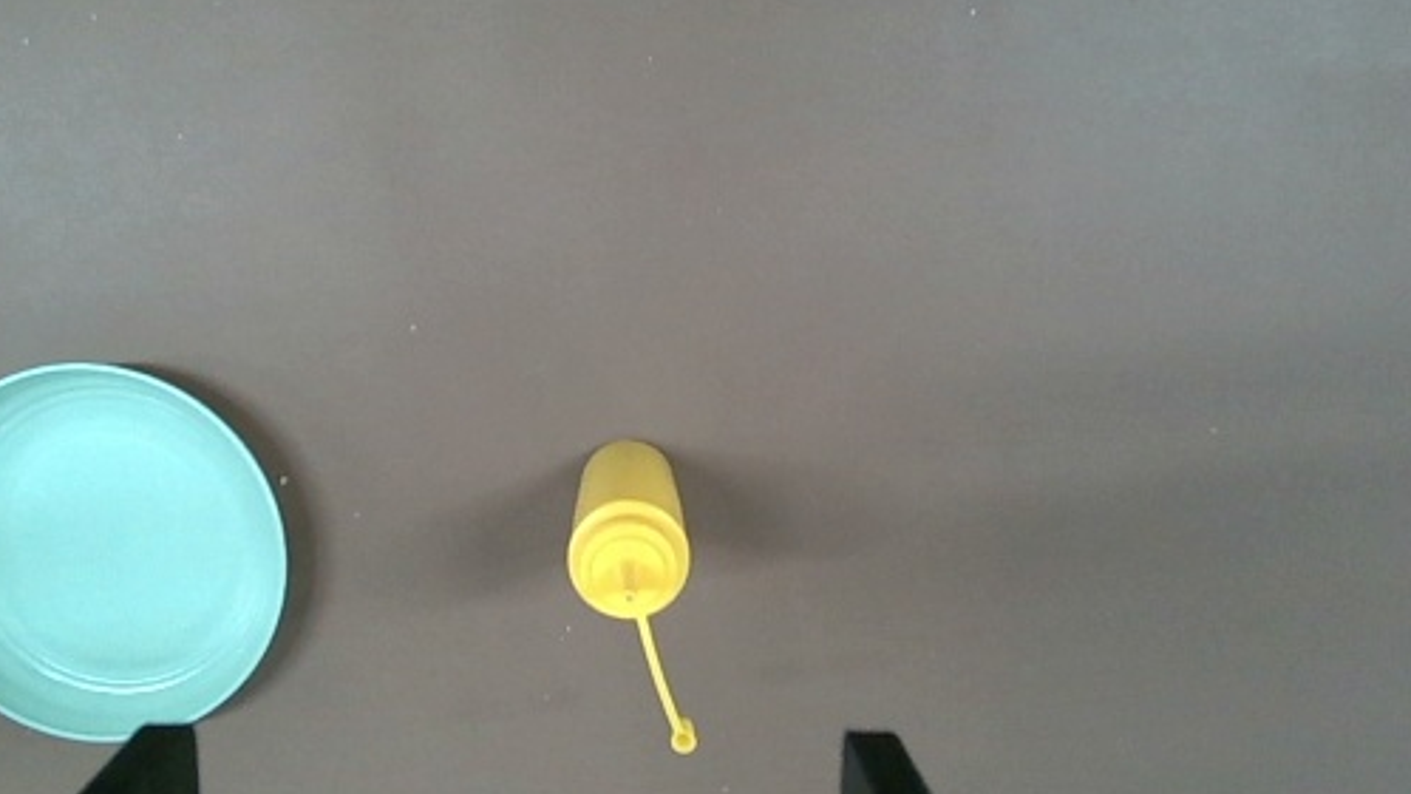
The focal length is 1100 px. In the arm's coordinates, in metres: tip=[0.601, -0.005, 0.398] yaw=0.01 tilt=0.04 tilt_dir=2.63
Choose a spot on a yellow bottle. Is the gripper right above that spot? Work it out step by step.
Yellow bottle: at (630, 543)
Where the gripper would land: (600, 398)
Error right in the picture ≈ 0.015 m
Error up in the picture ≈ -0.035 m
Picture right, in the arm's axes = (cos(yaw), sin(yaw)) = (cos(0.01), sin(0.01)) = (1.000, 0.010)
Picture up, in the arm's axes = (-sin(yaw), cos(yaw)) = (-0.010, 1.000)
Move = error right · picture right + error up · picture up = 0.015 · (1.000, 0.010) + (-0.035) · (-0.010, 1.000) = (0.015, -0.035) m
Target = tip + move = (0.601, -0.005) + (0.015, -0.035) = (0.616, -0.040) m
Length of the move = √(0.015² + (-0.035)²) = 0.038 m
Lined up (within 0.02 m)? 0.038 ≥ 0.02, so no
